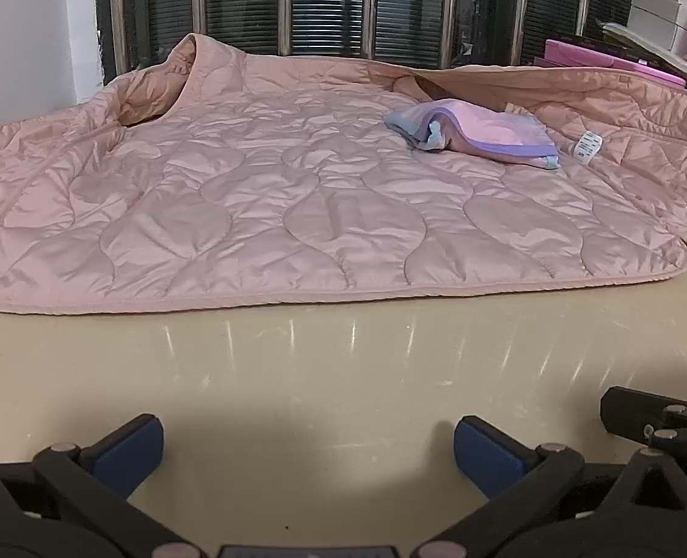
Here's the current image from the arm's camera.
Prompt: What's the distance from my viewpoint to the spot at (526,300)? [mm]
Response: 236 mm

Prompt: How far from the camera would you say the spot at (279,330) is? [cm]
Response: 20.6 cm

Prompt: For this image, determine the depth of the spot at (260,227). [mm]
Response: 269 mm

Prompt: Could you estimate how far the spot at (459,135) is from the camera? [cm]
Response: 39.4 cm

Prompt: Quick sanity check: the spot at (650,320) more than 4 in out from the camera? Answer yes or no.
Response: yes

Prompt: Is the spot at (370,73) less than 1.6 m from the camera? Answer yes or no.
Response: yes

